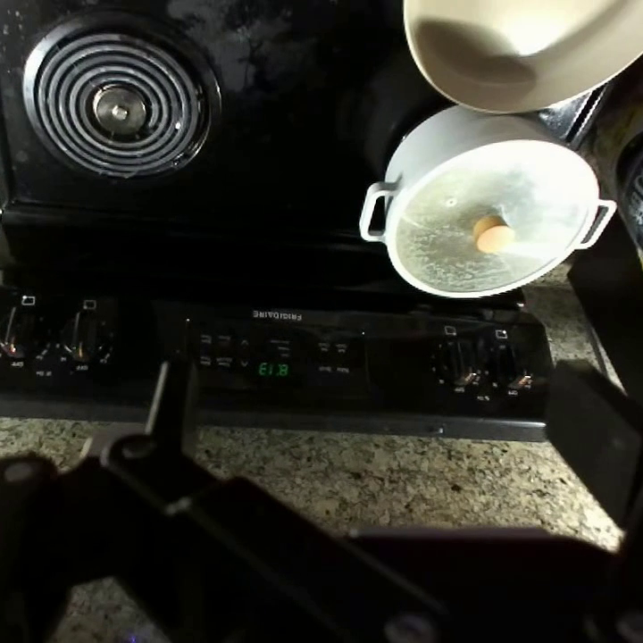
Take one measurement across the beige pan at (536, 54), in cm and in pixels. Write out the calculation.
Real size ≈ 24.3 cm
Edge pixels: (413, 57), (638, 57)
Size in the image = 638 − 413 = 225 px
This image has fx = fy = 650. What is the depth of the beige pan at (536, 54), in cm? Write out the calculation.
Depth = focal length × real size ÷ size in the image = 650 × 24.3 ÷ 225 = 70.2 cm
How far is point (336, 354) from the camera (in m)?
0.837
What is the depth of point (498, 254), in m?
0.841
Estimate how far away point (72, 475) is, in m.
0.116
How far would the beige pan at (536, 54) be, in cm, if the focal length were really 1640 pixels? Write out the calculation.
Depth = focal length × real size ÷ size in the image = 1640 × 24.3 ÷ 225 = 177.1 cm
